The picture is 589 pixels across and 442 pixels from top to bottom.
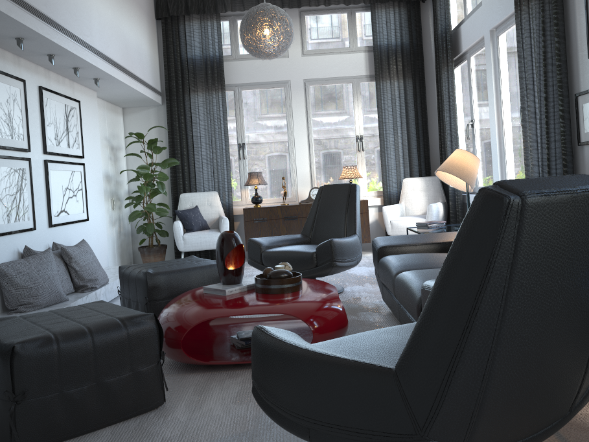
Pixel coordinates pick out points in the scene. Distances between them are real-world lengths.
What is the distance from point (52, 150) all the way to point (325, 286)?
8.82ft

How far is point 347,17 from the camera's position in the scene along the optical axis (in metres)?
6.75

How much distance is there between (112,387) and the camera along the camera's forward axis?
215cm

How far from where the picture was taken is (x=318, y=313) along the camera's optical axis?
2.66 m

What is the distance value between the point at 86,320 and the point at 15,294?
1.71 meters

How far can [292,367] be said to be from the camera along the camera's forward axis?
143 cm

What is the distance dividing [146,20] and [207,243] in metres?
2.54

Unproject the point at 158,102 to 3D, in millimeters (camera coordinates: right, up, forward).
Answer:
(-1573, 1375, 6599)

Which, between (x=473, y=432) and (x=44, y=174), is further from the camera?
(x=44, y=174)

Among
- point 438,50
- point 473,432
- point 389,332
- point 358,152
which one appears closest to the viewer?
point 473,432

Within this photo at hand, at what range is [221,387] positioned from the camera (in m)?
2.47

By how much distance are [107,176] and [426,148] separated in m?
3.63

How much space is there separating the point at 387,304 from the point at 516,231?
8.20ft

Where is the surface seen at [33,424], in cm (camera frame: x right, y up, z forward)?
(-88, -68, 199)

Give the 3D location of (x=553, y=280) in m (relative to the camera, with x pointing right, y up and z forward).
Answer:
(0.52, -0.12, 1.15)

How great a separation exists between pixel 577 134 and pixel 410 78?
3357 millimetres

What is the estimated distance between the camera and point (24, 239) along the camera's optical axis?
4054mm

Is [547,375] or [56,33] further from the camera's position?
[56,33]

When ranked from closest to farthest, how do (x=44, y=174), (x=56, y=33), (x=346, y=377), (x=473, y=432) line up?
(x=473, y=432) → (x=346, y=377) → (x=56, y=33) → (x=44, y=174)

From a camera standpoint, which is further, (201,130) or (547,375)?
(201,130)

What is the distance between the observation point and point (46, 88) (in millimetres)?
4485

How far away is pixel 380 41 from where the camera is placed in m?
6.62

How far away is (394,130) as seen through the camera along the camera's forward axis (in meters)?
6.68
